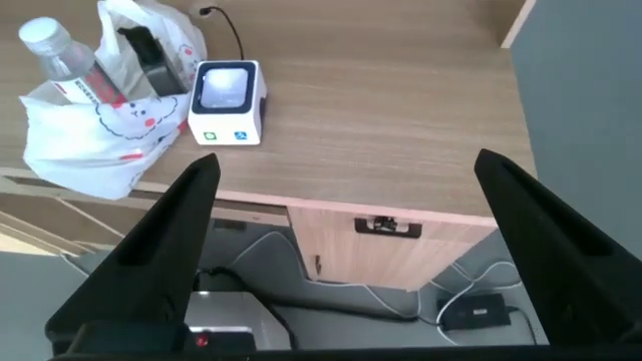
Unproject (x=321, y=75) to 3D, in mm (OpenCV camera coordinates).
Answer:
(3, -175, 557)

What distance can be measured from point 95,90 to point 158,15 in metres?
0.18

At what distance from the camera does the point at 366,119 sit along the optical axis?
0.52 meters

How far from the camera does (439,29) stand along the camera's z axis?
2.014 ft

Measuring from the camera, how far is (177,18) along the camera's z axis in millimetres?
528

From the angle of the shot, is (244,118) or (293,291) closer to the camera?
(244,118)

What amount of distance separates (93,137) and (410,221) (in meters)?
0.44

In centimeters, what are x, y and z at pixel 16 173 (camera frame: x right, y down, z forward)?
(-44.1, -0.7, 47.5)

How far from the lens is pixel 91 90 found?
0.39m

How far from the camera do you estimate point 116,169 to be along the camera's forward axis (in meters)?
0.45

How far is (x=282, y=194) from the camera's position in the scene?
1.500 ft

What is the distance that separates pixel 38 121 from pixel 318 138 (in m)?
0.34

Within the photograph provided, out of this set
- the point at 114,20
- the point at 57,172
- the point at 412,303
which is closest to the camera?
the point at 57,172

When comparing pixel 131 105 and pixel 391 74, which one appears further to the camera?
pixel 391 74

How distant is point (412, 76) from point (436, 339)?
0.84 m

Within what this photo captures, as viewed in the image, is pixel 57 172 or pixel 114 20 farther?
pixel 114 20

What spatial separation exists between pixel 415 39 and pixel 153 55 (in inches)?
17.22

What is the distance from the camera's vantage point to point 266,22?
614 millimetres

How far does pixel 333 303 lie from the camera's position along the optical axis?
1064 mm

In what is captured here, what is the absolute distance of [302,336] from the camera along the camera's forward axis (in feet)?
3.36

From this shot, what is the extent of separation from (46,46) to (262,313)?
0.73 metres

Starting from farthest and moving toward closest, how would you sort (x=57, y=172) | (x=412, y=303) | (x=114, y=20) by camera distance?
(x=412, y=303) → (x=114, y=20) → (x=57, y=172)

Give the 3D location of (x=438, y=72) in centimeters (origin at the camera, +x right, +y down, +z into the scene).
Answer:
(20.4, -18.2, 56.3)
